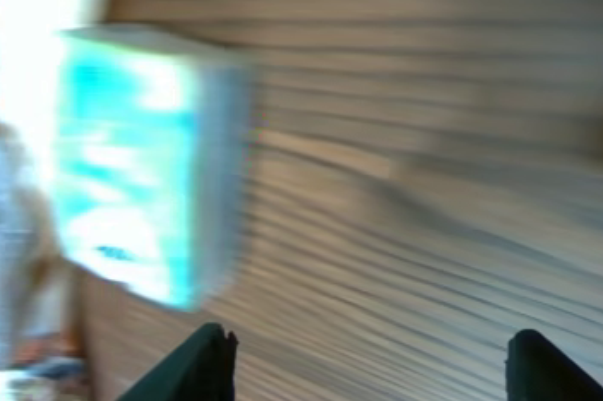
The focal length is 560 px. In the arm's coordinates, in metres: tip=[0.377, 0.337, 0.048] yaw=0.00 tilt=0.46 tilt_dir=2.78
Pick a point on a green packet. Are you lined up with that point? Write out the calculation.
Green packet: pixel (151, 125)
Spot straight below the gripper: (473, 237)
Error right in the image ≈ -0.081 m
Error up in the image ≈ 0.027 m
Image right, in the arm's axes = (cos(yaw), sin(yaw)) = (cos(0.00), sin(0.00)) = (1.000, 0.000)
Image up, in the arm's axes = (-sin(yaw), cos(yaw)) = (0.000, 1.000)
Move = error right × image right + error up × image up = -0.081 × (1.000, 0.000) + 0.027 × (0.000, 1.000) = (-0.081, 0.027) m
Goal = tip + move = (0.377, 0.337) + (-0.081, 0.027) = (0.296, 0.364) m
Distance to move = √((-0.081)² + 0.027²) = 0.085 m
Lined up (within 0.02 m)? 0.085 ≥ 0.02, so no
